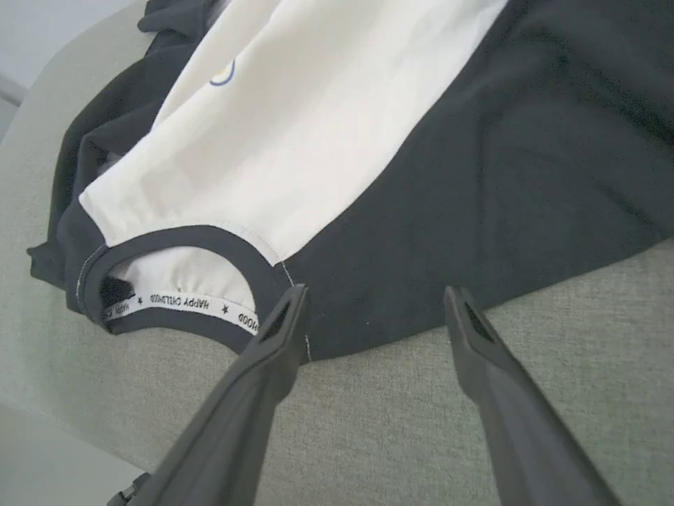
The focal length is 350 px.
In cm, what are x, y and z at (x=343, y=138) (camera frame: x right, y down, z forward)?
(0.4, -5.9, 18.0)

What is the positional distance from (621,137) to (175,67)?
0.299m

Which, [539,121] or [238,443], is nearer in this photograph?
[238,443]

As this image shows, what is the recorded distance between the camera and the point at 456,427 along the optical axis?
13.2cm

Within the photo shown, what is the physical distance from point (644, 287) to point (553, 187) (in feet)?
0.159

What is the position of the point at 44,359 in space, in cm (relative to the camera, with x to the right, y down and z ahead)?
(-21.3, 7.8, 27.1)

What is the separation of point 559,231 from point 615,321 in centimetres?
3.7

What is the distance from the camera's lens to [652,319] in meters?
0.104

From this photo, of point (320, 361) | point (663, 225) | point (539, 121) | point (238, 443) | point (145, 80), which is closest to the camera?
point (238, 443)

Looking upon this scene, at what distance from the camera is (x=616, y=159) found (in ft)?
0.393

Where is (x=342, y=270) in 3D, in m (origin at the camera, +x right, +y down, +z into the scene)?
(0.003, 0.008, 0.162)

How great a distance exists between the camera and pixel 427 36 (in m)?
0.170

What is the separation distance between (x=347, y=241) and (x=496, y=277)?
68 mm

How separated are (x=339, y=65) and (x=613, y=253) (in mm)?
158

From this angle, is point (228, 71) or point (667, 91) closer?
point (667, 91)

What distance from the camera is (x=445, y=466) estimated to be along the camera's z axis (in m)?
0.132

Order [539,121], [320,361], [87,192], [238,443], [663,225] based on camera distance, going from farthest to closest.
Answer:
[87,192] → [320,361] → [539,121] → [663,225] → [238,443]

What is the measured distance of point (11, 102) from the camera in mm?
1007

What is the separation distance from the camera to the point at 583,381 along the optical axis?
0.109 m

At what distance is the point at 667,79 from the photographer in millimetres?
118

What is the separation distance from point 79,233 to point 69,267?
23 millimetres

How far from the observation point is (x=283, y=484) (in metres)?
0.164
